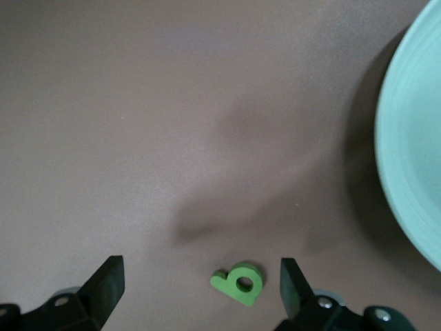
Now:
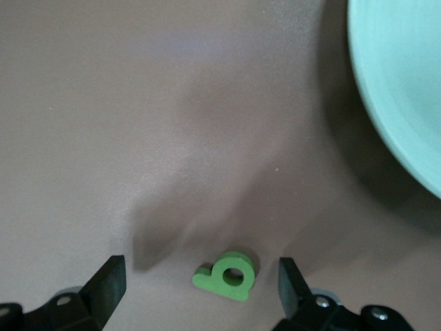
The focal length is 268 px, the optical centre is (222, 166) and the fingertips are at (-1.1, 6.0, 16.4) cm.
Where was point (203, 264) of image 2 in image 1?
[221, 269]
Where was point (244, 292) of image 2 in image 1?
[251, 298]
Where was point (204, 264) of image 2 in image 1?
[221, 269]
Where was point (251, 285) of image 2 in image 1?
[258, 294]
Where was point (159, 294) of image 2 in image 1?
[179, 286]
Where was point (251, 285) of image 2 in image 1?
[258, 293]
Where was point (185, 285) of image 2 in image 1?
[203, 283]
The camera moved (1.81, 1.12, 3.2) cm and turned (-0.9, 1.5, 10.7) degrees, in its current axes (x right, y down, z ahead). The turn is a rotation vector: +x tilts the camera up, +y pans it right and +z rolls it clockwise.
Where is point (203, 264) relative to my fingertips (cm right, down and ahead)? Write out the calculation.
Same point in image 1: (221, 269)
Lens distortion: small
Corrected for the turn = (221, 269) rotated by (0.9, -1.5, -10.7) degrees = (233, 263)
Parallax in x = 233 − 203 = 30 px
Pixels from centre = 233 − 222 = 11 px
Depth = (focal length × move right − pixels from centre × move ahead) / parallax = (268 × 1.81 − 11 × 3.2) / 30 = (485.08 − 35.2) / 30 = 449.88 / 30 = 15.0 cm
Right of the camera = (x − centre x) × depth / focal length = (203 − 222) × 15.0 / 268 = -1.1 cm
Down from the camera = (y − centre y) × depth / focal length = (264 − 166) × 15.0 / 268 = 5.5 cm
From the fingertips = (right, down, depth) − fingertips = (-1.1, 5.5, 15.0) − (-1.1, 6.0, 16.4) = (0.0, -0.5, -1.4) cm
Would the fingertips close on that exact spot? yes
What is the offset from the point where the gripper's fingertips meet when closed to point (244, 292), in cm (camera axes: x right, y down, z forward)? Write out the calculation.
Same point in image 1: (251, 298)
Lens distortion: small
Corrected for the turn = (251, 298) rotated by (0.9, -1.5, -10.7) degrees = (267, 285)
Parallax in x = 267 − 244 = 23 px
Pixels from centre = 267 − 222 = 45 px
Depth = (focal length × move right − pixels from centre × move ahead) / parallax = (268 × 1.81 − 45 × 3.2) / 23 = (485.08 − 144) / 23 = 341.08 / 23 = 14.8 cm
Right of the camera = (x − centre x) × depth / focal length = (244 − 222) × 14.8 / 268 = 1.2 cm
Down from the camera = (y − centre y) × depth / focal length = (292 − 166) × 14.8 / 268 = 7.0 cm
From the fingertips = (right, down, depth) − fingertips = (1.2, 7.0, 14.8) − (-1.1, 6.0, 16.4) = (2.3, 1.0, -1.6) cm
Would the fingertips close on that exact spot? maybe
